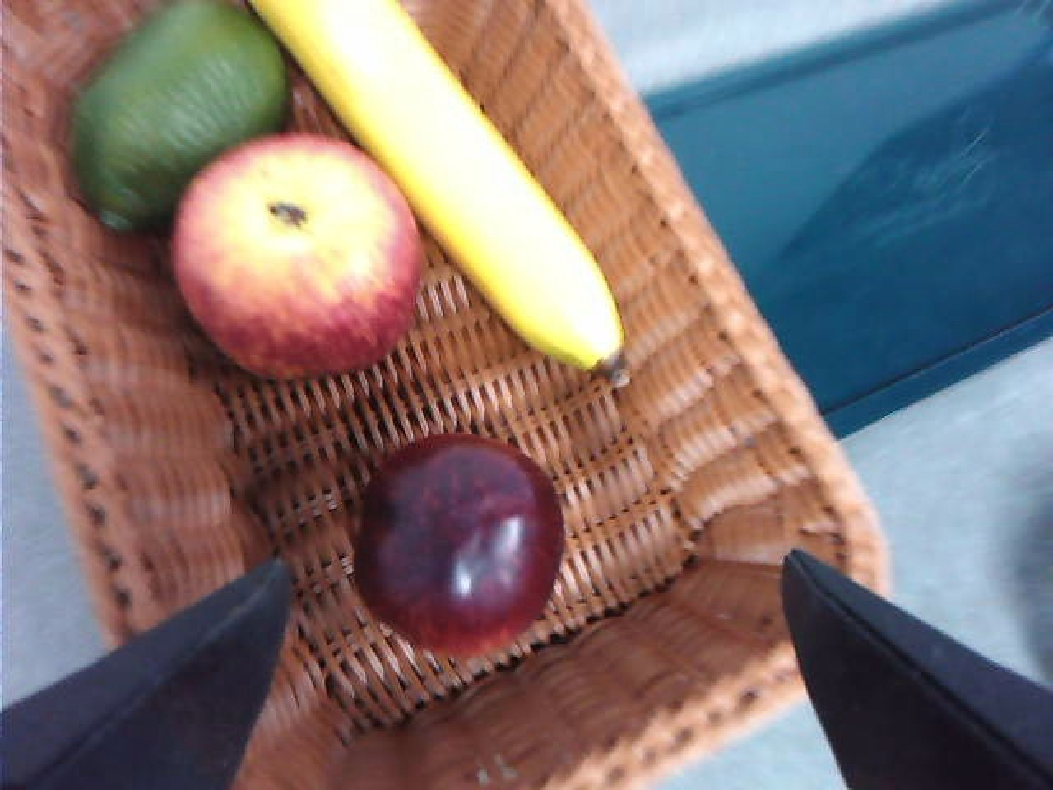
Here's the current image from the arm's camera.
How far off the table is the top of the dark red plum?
It reaches 0.074m.

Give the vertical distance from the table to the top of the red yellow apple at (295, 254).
Its top is 0.078m up.

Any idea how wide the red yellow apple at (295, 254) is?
Looks like 0.067m.

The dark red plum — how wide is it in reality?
I'd say 0.053m.

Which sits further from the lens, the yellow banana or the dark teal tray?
The dark teal tray, by depth.

